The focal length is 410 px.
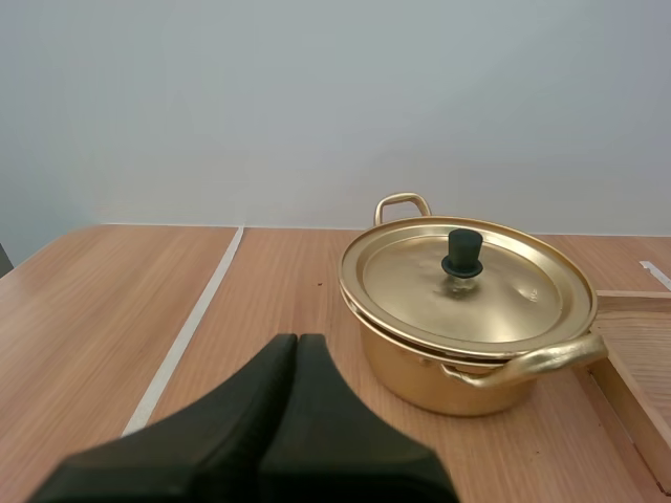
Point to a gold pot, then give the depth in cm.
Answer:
[466, 313], 24.6 cm

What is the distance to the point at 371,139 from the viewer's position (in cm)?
44.0

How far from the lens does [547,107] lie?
0.414 meters

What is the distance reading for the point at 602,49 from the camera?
0.385m

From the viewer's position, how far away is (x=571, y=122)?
42.0cm

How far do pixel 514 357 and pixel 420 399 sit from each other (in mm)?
80

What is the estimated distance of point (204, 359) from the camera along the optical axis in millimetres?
311

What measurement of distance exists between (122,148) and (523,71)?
0.436m

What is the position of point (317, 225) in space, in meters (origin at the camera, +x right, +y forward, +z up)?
(-0.031, 0.498, 0.030)

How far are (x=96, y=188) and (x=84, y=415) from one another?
312mm

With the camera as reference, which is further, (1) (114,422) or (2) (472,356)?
(1) (114,422)

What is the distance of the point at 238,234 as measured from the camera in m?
0.487

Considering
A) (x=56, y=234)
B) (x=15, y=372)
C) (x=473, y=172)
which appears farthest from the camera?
(x=56, y=234)

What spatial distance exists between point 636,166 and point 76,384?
56.6 centimetres

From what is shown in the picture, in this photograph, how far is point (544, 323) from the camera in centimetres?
24.1

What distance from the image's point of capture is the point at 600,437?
9.96 inches

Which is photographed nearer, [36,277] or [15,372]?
[15,372]

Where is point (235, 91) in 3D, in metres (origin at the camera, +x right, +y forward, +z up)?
(-0.112, 0.421, 0.165)
